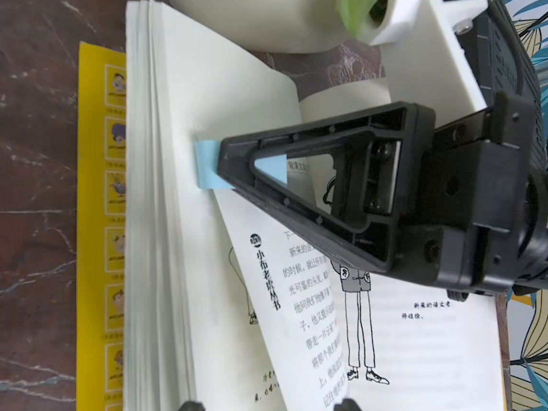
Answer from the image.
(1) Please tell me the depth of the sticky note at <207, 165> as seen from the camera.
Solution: 13cm.
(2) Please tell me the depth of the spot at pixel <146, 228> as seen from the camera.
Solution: 13cm.
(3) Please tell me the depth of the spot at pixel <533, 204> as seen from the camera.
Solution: 14cm.
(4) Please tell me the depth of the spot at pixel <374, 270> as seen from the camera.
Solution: 13cm.
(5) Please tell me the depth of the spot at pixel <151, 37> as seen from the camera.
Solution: 14cm.
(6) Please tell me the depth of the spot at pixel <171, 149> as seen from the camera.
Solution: 13cm.
